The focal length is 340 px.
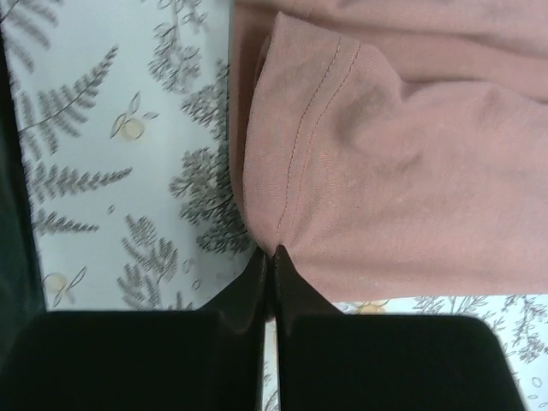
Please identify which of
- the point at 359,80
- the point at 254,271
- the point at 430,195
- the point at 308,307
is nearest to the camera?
the point at 308,307

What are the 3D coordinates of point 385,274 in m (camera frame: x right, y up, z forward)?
(0.054, -0.032, 0.163)

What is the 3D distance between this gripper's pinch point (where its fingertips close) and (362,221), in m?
0.044

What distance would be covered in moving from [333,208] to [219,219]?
1.96 inches

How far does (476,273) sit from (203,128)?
15.5 cm

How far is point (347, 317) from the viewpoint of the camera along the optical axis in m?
0.034

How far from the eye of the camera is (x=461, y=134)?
0.489 ft

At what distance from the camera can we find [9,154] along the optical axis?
0.397 ft

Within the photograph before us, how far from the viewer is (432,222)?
0.159 metres

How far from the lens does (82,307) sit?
0.145 m

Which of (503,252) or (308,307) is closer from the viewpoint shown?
(308,307)

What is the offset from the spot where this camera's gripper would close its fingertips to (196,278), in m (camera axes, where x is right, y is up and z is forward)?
(-0.034, -0.012, 0.002)

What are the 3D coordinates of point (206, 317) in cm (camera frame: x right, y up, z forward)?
(-0.7, -1.1, 3.4)

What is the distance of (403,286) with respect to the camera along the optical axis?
6.59 inches

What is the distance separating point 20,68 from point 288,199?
10.6cm

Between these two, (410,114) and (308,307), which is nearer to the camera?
(308,307)

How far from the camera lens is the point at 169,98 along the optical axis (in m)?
0.126

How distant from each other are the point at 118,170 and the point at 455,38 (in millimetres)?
147

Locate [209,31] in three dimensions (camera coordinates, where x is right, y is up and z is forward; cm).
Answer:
(-2.4, 6.5, 12.1)

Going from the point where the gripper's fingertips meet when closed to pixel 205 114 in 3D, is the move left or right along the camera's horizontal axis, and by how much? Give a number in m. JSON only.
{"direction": "left", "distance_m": 0.025}

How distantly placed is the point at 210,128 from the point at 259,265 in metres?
0.057

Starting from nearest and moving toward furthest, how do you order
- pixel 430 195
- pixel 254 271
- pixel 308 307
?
1. pixel 308 307
2. pixel 254 271
3. pixel 430 195

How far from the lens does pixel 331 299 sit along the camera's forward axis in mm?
162

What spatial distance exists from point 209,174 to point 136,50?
2.02 inches

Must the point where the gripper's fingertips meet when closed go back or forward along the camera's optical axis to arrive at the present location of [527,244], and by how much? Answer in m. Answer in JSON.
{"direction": "forward", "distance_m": 0.026}

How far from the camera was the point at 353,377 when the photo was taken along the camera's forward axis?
0.030 metres

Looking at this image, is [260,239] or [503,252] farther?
[503,252]
